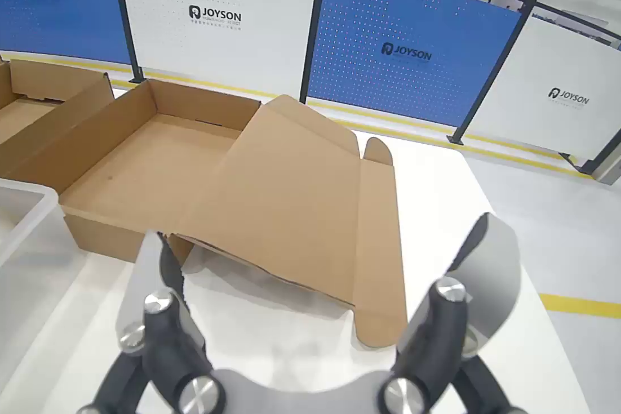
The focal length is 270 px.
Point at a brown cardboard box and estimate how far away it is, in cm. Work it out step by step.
Position in the image: (274, 186)
Edges: (64, 131), (399, 245)
Span in pixels = √((399 - 64)² + (245 - 131)²) = 354 px
Physical span ≈ 48.1 cm
Depth = focal length · physical span / span in pixels = 270 · 48.1 / 354 = 36.7 cm
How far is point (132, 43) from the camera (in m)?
2.19
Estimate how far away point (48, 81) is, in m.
0.46
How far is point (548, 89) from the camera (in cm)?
209.6
